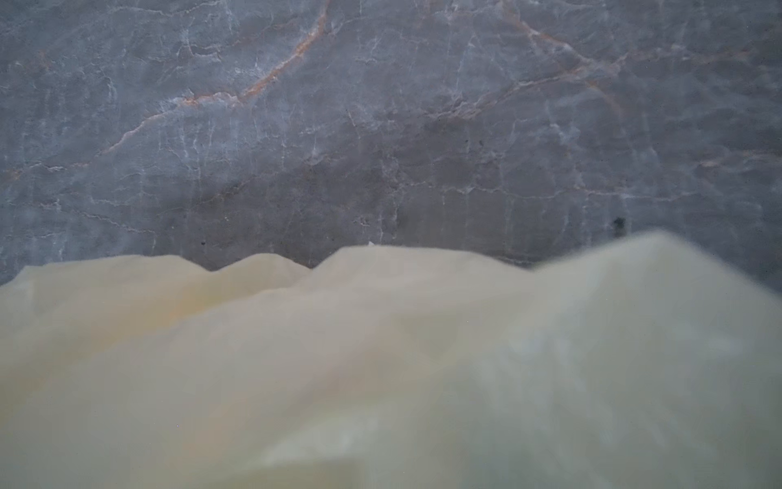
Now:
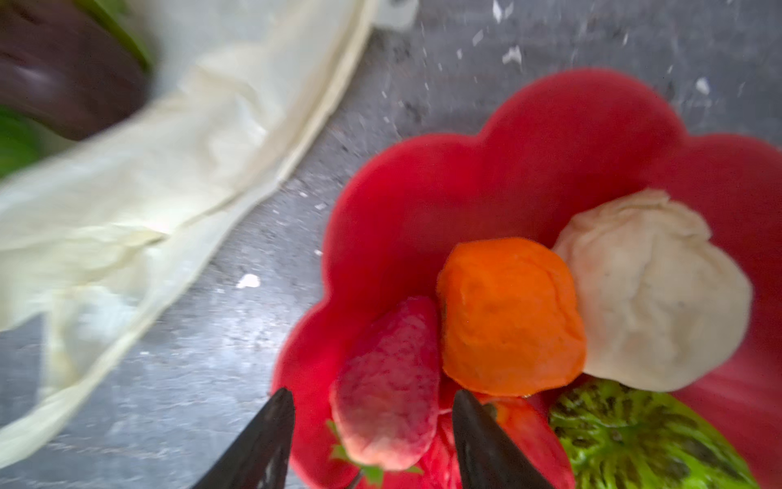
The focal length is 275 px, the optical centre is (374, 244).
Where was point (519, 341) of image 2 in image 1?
out of view
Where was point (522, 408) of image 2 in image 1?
out of view
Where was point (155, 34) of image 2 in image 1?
out of view
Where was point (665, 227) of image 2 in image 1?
out of view
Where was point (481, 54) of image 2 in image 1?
out of view
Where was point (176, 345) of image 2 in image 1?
out of view
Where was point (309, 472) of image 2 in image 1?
out of view
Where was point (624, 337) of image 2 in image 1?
out of view
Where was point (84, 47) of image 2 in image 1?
out of view
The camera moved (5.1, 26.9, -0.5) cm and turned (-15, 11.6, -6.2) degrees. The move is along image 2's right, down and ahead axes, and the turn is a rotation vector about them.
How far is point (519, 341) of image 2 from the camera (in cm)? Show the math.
Match in image 1: out of view, so can't triangulate
Estimated depth: about 10.3 cm
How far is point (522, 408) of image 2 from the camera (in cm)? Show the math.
Match in image 1: out of view, so can't triangulate
Estimated depth: about 12.9 cm
